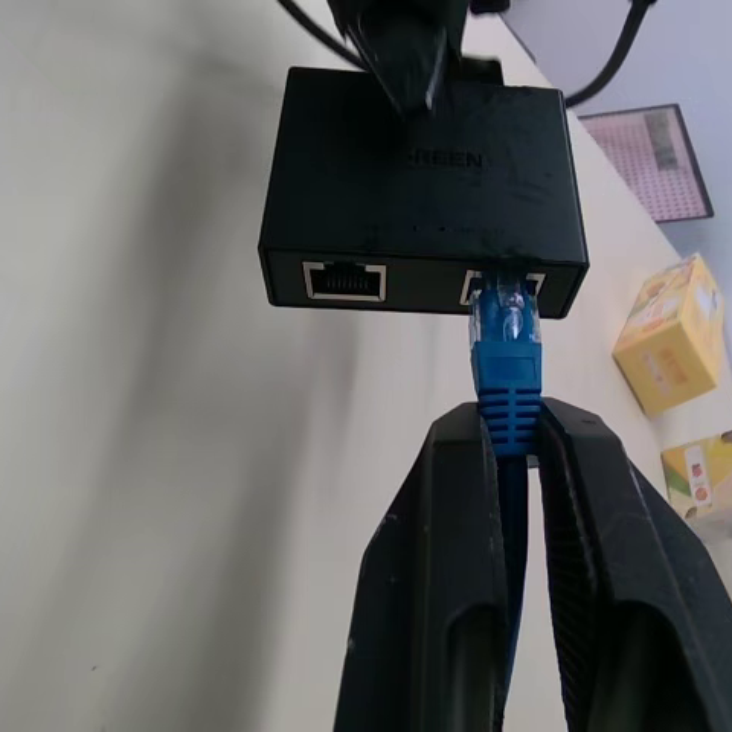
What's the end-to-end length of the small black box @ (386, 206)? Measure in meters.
I make the small black box @ (386, 206) about 0.069 meters.

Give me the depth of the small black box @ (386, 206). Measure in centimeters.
Roughly 12.1 centimeters from the viewpoint.

